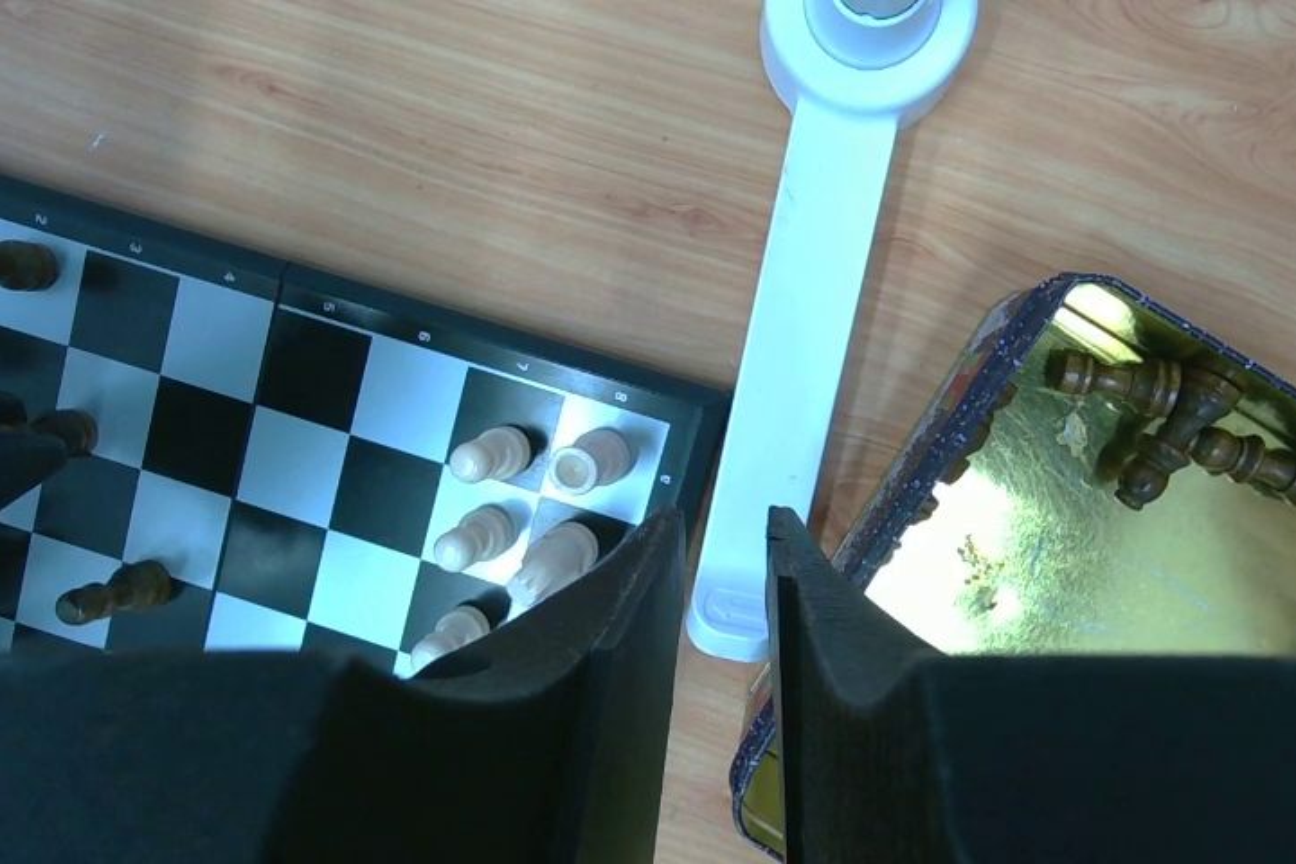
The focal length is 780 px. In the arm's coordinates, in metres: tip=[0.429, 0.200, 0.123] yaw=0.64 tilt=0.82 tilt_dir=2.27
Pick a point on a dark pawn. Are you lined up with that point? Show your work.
Dark pawn: at (139, 589)
Spot straight below the gripper: (753, 482)
Offset right in the picture ~ -0.191 m
Offset up in the picture ~ -0.034 m
Picture right, in the arm's axes = (cos(yaw), sin(yaw)) = (cos(0.64), sin(0.64)) = (0.802, 0.597)
Picture up, in the arm's axes = (-sin(yaw), cos(yaw)) = (-0.597, 0.802)
Move = offset right * picture right + offset up * picture up = -0.191 * (0.802, 0.597) + (-0.034) * (-0.597, 0.802) = (-0.133, -0.141) m
New position = tip + move = (0.429, 0.200) + (-0.133, -0.141) = (0.296, 0.059) m
Length of the move = sqrt((-0.133)**2 + (-0.141)**2) = 0.194 m
Lined up (within 0.02 m)? 0.194 >= 0.02, so no
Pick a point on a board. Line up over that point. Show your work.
Board: at (281, 387)
Spot straight below the gripper: (753, 482)
Offset right in the picture ~ -0.148 m
Offset up in the picture ~ 0.028 m
Picture right, in the arm's axes = (cos(yaw), sin(yaw)) = (cos(0.64), sin(0.64)) = (0.802, 0.597)
Picture up, in the arm's axes = (-sin(yaw), cos(yaw)) = (-0.597, 0.802)
Move = offset right * picture right + offset up * picture up = -0.148 * (0.802, 0.597) + 0.028 * (-0.597, 0.802) = (-0.135, -0.066) m
New position = tip + move = (0.429, 0.200) + (-0.135, -0.066) = (0.294, 0.134) m
Length of the move = sqrt((-0.135)**2 + (-0.066)**2) = 0.150 m
Already lined up (within 0.02 m)? 0.150 >= 0.02, so no
